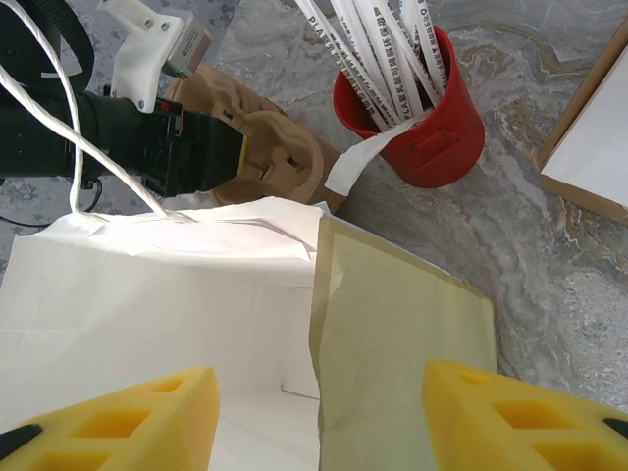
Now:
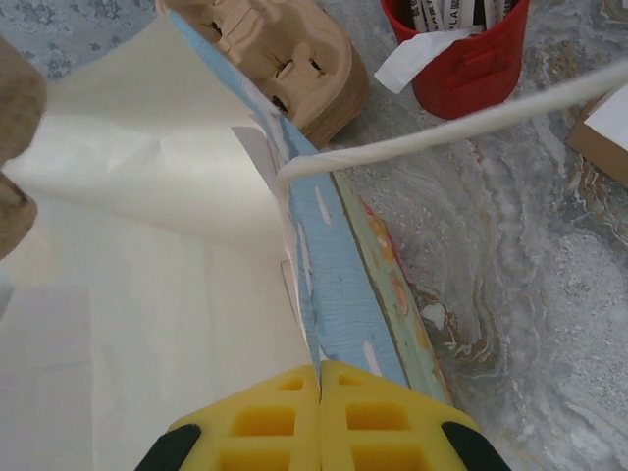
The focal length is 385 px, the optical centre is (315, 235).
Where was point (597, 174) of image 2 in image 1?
[580, 211]
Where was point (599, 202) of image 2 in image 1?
[590, 238]
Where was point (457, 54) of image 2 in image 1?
[407, 142]
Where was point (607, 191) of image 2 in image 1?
[596, 226]
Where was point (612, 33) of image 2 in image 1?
[556, 85]
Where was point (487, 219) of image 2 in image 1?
[487, 274]
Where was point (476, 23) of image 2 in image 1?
[425, 107]
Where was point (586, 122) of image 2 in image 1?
[542, 172]
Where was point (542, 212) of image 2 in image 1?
[538, 257]
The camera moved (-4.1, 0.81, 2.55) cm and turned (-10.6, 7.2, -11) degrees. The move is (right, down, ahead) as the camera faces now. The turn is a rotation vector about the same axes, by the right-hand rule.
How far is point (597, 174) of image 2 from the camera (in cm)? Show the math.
Match in image 1: (580, 211)
Lens distortion: small
With the camera's turn undone = (580, 211) rotated by (10.6, -7.2, 11) degrees = (524, 187)
Disparity in x = 524 - 597 = -73 px
Pixels from centre = 524 - 315 = 209 px
Depth = (focal length * move right - pixels from centre * move ahead) / disparity = (385 * (-4.1) - 209 * 2.55) / (-73) = (-1578.5 - 532.95) / (-73) = -2111.45 / (-73) = 28.9 cm
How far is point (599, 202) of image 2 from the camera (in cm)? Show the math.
Match in image 1: (590, 238)
Lens distortion: small
With the camera's turn undone = (590, 238) rotated by (10.6, -7.2, 11) degrees = (525, 214)
Disparity in x = 525 - 599 = -74 px
Pixels from centre = 525 - 315 = 210 px
Depth = (focal length * move right - pixels from centre * move ahead) / disparity = (385 * (-4.1) - 210 * 2.55) / (-74) = (-1578.5 - 535.5) / (-74) = -2114 / (-74) = 28.6 cm
